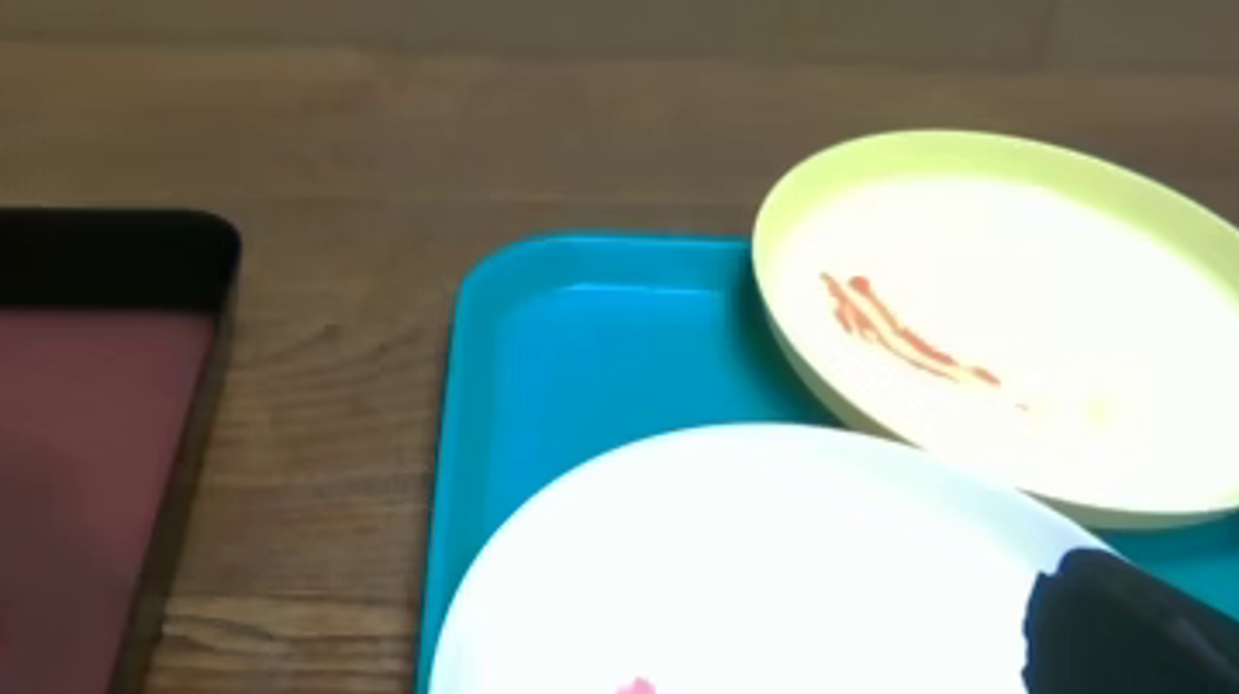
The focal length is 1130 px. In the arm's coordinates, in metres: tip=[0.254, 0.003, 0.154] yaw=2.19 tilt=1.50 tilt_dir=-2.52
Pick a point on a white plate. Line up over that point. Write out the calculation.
White plate: pixel (771, 612)
Where the gripper would land: below the picture
Offset right in the picture: about 0.078 m
Offset up in the picture: about 0.132 m
Picture right, in the arm's axes = (cos(yaw), sin(yaw)) = (cos(2.19), sin(2.19)) = (-0.580, 0.814)
Picture up, in the arm's axes = (-sin(yaw), cos(yaw)) = (-0.814, -0.580)
Move = offset right * picture right + offset up * picture up = 0.078 * (-0.580, 0.814) + 0.132 * (-0.814, -0.580) = (-0.153, -0.013) m
New position = tip + move = (0.254, 0.003) + (-0.153, -0.013) = (0.101, -0.010) m
Distance to move = sqrt((-0.153)^2 + (-0.013)^2) = 0.154 m
Lined up before the move (within 0.02 m)? 0.154 >= 0.02, so no
